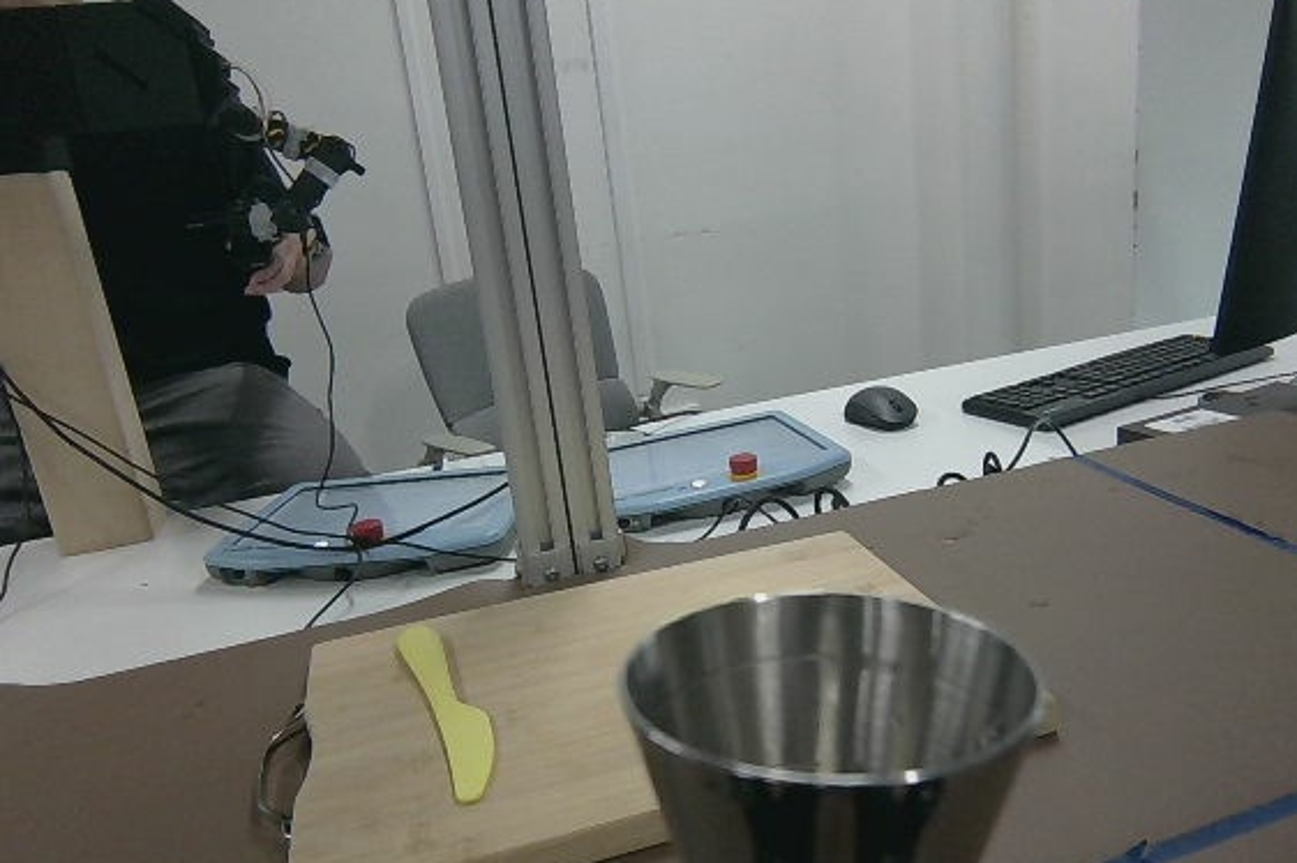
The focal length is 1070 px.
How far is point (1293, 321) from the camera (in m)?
1.016
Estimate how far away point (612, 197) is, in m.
2.545
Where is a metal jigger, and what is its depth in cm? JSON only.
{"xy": [834, 737], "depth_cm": 18.1}
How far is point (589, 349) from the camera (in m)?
0.657
